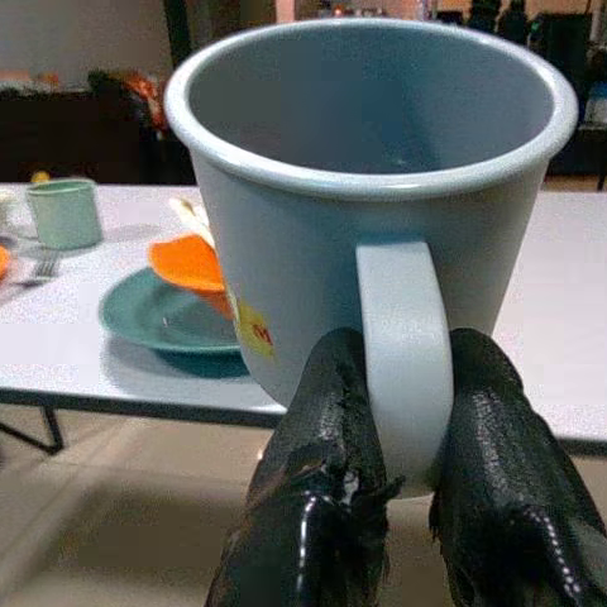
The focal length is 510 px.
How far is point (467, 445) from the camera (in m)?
0.066
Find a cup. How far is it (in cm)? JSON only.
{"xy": [371, 154], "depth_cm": 15.3}
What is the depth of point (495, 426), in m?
0.067
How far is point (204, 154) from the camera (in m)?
0.090
